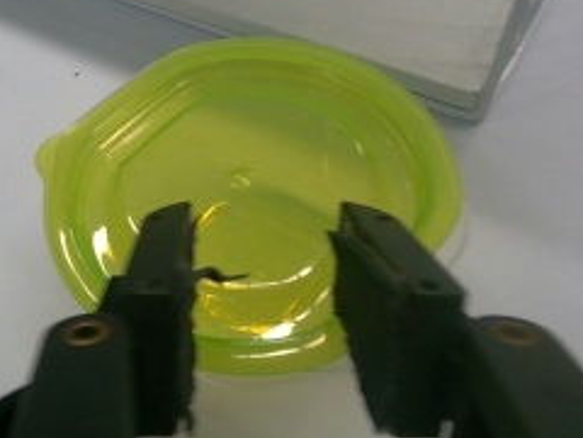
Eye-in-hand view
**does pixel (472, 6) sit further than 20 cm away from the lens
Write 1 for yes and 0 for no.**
1

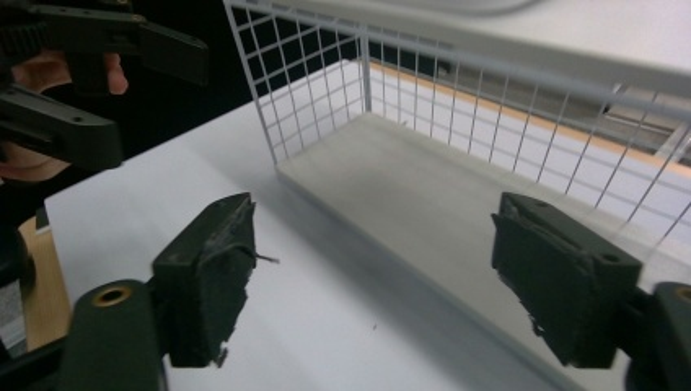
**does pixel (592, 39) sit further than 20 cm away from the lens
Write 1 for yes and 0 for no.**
0

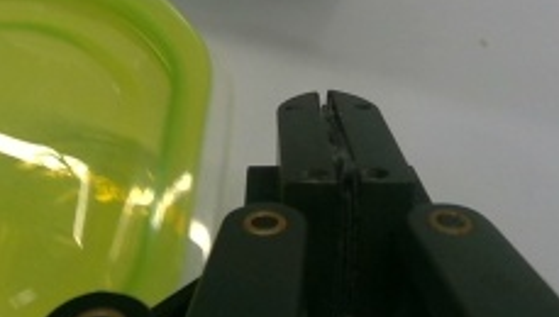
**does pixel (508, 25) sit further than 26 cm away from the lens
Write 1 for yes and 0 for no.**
0

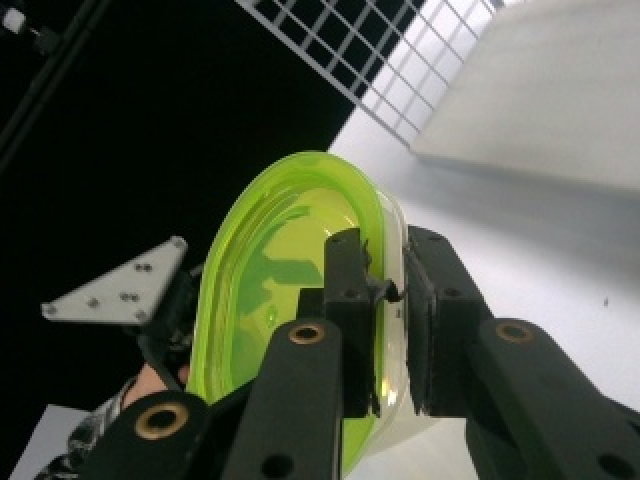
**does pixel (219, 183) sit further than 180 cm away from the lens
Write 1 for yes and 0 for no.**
0

